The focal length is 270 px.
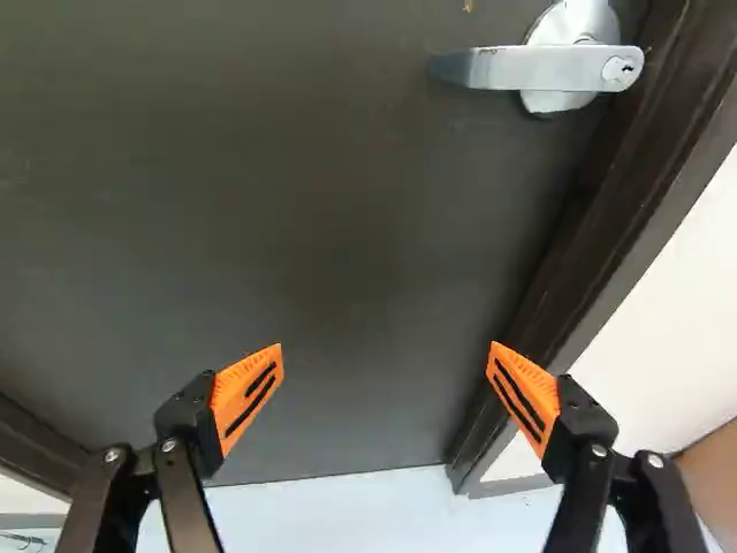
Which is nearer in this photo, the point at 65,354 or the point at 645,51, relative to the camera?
the point at 645,51

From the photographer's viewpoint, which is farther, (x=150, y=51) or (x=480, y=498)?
(x=480, y=498)

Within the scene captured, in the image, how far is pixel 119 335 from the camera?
391mm

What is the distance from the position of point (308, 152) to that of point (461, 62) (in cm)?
14.7

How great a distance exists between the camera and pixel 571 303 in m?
0.327

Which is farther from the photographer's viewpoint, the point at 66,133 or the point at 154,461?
the point at 66,133

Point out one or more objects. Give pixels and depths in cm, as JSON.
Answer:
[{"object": "silver lever handle", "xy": [541, 68], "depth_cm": 17.8}]

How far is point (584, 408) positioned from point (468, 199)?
0.243 meters

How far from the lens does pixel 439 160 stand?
27.6 centimetres

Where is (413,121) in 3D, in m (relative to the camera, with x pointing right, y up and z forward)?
(0.034, 0.155, 0.252)

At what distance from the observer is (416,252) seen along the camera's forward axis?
13.57 inches

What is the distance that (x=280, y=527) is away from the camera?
0.725m

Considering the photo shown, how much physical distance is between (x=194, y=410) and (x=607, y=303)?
15.16 inches

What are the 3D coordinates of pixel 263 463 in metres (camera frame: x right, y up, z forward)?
(-0.306, -0.469, 0.729)

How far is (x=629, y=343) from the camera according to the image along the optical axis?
1.376 ft

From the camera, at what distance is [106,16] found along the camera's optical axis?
7.41 inches

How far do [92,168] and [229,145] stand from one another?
0.442 ft

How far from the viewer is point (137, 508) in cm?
10.1
